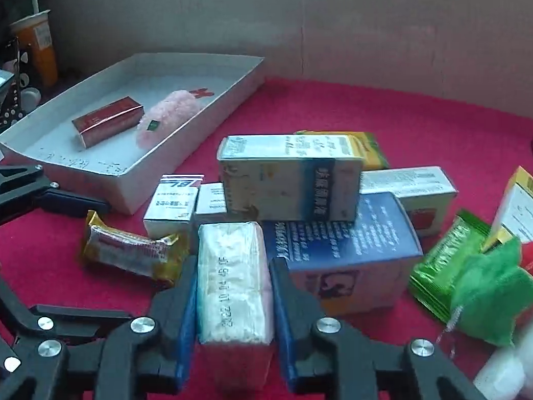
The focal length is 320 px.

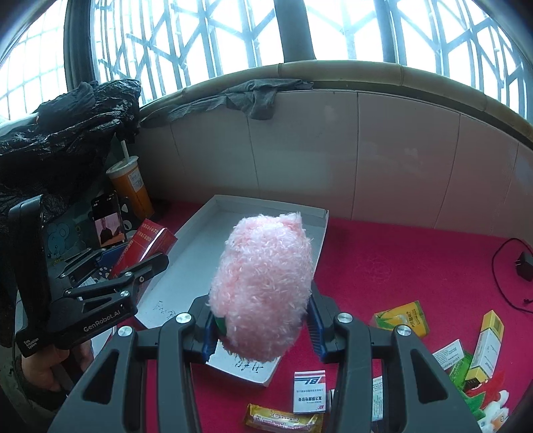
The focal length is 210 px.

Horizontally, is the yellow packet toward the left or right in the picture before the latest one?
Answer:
left
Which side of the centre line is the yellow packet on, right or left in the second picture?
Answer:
right
